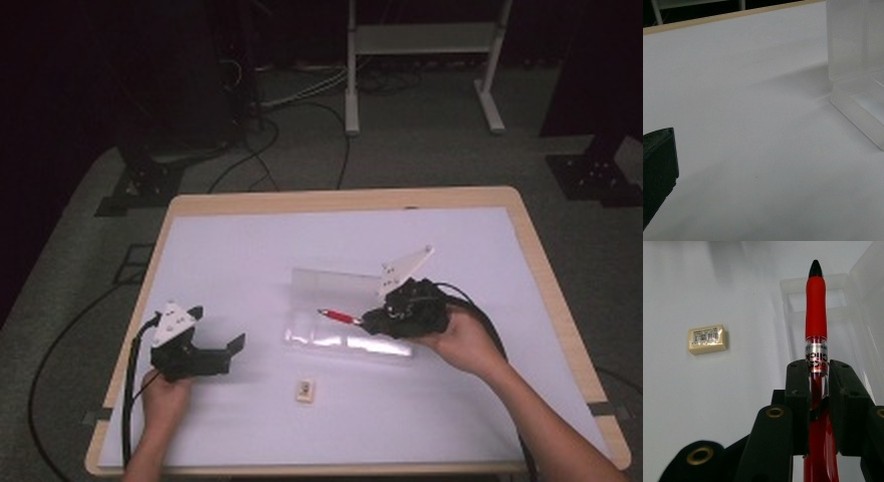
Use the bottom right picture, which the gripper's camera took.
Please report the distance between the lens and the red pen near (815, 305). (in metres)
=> Somewhere near 0.097 m.
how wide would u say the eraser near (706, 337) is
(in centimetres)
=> That'd be about 2.4 cm.
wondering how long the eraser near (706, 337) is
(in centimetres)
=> It measures roughly 3.4 cm.
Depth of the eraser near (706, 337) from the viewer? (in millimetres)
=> Depth: 203 mm.
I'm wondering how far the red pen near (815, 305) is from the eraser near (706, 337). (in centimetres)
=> Roughly 13.9 cm.
